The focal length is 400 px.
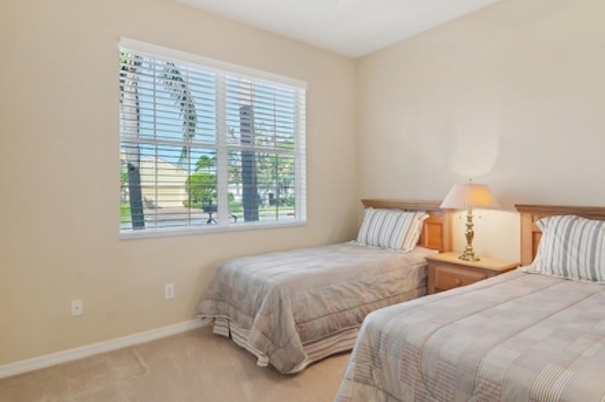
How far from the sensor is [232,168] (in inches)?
144

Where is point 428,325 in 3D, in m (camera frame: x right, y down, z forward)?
(0.54, 0.53, 1.74)

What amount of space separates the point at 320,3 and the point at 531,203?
2.32 metres

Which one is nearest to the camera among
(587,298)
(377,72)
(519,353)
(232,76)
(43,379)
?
(519,353)

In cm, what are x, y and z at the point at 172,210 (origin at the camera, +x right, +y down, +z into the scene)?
(-107, 7, 326)

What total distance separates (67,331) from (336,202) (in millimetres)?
2704

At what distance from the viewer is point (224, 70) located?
11.5 ft

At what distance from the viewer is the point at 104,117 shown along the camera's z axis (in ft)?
9.43

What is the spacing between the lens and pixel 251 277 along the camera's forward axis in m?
2.89

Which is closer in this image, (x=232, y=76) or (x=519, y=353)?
(x=519, y=353)

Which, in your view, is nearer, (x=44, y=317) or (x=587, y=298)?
(x=587, y=298)

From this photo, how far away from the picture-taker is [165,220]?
322 centimetres

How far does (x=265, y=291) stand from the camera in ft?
8.83

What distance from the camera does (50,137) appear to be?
2665mm

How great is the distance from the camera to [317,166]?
13.8ft

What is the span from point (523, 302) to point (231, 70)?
2873 mm

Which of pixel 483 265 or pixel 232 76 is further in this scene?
pixel 232 76

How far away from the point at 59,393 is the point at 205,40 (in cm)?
274

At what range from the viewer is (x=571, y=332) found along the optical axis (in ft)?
5.42

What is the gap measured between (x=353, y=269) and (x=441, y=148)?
152 centimetres

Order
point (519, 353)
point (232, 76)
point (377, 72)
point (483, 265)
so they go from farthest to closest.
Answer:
point (377, 72)
point (232, 76)
point (483, 265)
point (519, 353)

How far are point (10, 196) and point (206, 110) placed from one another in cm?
156

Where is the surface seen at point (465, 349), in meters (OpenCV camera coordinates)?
(0.62, 0.56, 1.53)
